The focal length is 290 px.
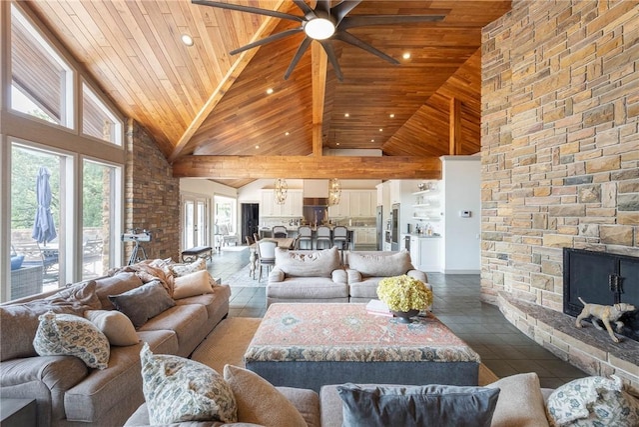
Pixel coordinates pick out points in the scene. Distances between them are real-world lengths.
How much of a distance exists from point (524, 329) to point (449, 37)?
4252 millimetres

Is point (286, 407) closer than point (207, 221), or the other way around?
point (286, 407)

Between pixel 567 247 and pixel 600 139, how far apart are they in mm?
1103

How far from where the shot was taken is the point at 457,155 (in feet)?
21.3

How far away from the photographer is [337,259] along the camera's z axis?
4.20 m

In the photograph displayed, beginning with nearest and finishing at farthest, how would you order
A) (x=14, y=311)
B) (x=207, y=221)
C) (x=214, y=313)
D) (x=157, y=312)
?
(x=14, y=311), (x=157, y=312), (x=214, y=313), (x=207, y=221)

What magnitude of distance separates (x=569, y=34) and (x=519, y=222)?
82.3 inches

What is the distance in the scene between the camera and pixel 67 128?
3.68 meters

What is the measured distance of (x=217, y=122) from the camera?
5.66 m

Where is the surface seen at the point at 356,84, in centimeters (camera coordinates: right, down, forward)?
(79, -271, 604)

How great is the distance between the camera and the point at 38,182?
11.2ft

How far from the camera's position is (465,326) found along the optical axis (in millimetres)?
3562

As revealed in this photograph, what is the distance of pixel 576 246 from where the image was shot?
9.68 ft

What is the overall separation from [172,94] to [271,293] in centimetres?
342

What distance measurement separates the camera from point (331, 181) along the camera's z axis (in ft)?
32.3

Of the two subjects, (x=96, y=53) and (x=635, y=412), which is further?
(x=96, y=53)

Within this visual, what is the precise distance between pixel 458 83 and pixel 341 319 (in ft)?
17.8

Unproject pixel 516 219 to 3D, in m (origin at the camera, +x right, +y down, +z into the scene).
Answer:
(2.55, 0.08, 3.72)

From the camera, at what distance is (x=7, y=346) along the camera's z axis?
168 cm

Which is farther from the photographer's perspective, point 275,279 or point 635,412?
point 275,279

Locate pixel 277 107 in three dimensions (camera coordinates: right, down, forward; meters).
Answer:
(-0.93, -2.32, 6.31)

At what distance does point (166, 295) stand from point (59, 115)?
281 cm

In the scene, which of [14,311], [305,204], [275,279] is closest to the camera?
[14,311]
